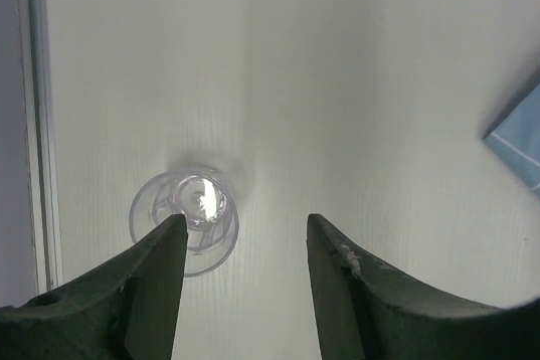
<question>What is the projected distance from the fingertips to the blue cloth @ (529, 140) along the approach direction in mm? Leave out the unit.</question>
<answer>169</answer>
<question>left or right for the blue cloth @ (529, 140)</question>
<answer>right</answer>
